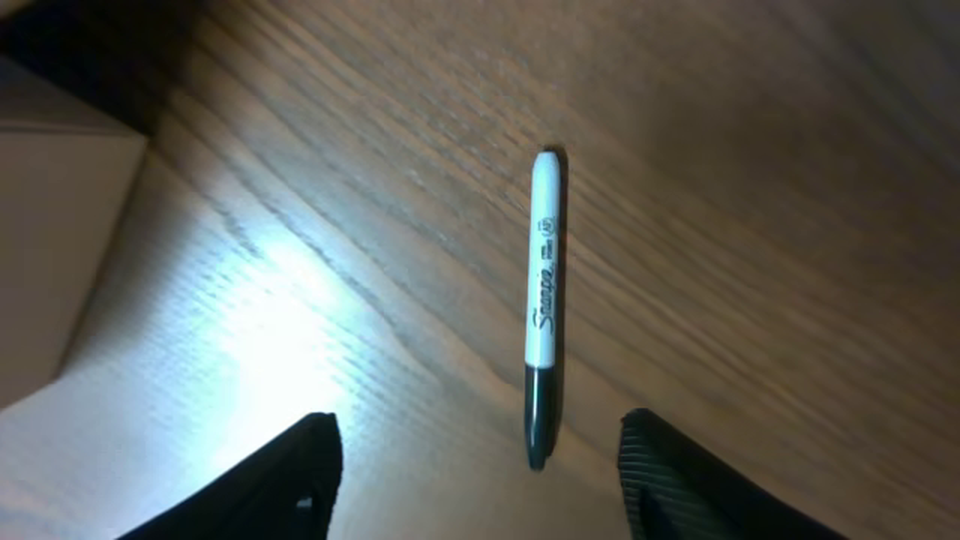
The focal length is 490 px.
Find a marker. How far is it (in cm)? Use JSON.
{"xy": [545, 186], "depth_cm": 19.3}
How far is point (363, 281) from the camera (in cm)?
21.0
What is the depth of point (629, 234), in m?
0.199
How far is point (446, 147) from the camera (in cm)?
19.5
